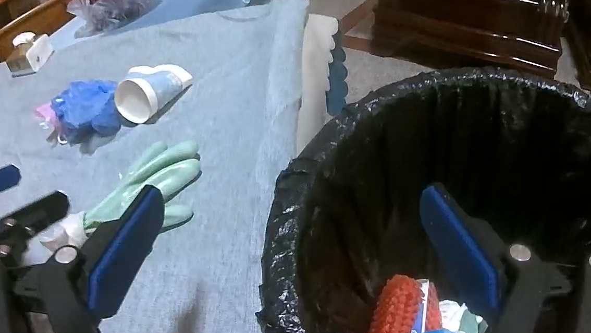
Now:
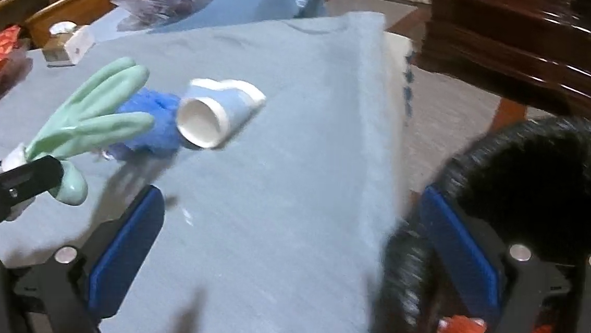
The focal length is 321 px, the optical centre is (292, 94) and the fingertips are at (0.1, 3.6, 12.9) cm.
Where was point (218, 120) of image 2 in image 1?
[148, 96]
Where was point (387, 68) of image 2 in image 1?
[306, 44]
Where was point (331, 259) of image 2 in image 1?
[232, 200]
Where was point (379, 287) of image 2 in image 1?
[267, 219]
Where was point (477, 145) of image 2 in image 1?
[373, 95]
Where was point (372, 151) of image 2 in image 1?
[274, 110]
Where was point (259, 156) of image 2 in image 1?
[185, 126]
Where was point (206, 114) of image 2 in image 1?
[138, 92]
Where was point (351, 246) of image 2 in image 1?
[247, 187]
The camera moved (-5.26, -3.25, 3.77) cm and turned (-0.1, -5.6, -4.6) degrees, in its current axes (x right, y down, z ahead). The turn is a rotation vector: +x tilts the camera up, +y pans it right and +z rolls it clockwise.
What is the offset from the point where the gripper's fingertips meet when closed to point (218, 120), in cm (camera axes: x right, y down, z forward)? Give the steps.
Match in image 1: (148, 96)
Lens distortion: small
Without the rotation = (148, 96) rotated by (0.1, 5.6, 4.6) degrees = (184, 85)
Disparity in y = 85 - 120 = -35 px
Pixels from centre = 85 - 94 = -9 px
Depth = (focal length * move down - pixels from centre * move ahead) / disparity = (321 * (-3.25) - (-9) * 3.77) / (-35) = (-1043.25 - (-33.93)) / (-35) = -1009.32 / (-35) = 28.8 cm
Right of the camera = (x - centre x) * depth / focal length = (218 - 292) * 28.8 / 321 = -6.6 cm
Down from the camera = (y - centre y) * depth / focal length = (120 - 94) * 28.8 / 321 = 2.3 cm
Offset = (right, down, depth) - fingertips = (-6.6, 2.3, 28.8) - (0.1, 3.6, 12.9) = (-6.7, -1.3, 15.9) cm
Would closing now pinch that exact spot? no
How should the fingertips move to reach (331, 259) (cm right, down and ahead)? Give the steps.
Match in image 1: (232, 200)
Lens distortion: too large to triangulate
Depth by eye: about 18.9 cm
Right of the camera: about 2.6 cm
Down from the camera: about 10.7 cm
Offset = (right, down, depth) - fingertips = (2.6, 10.7, 18.9) - (0.1, 3.6, 12.9) = (2.5, 7.1, 6.0) cm
Would closing now pinch that exact spot? no
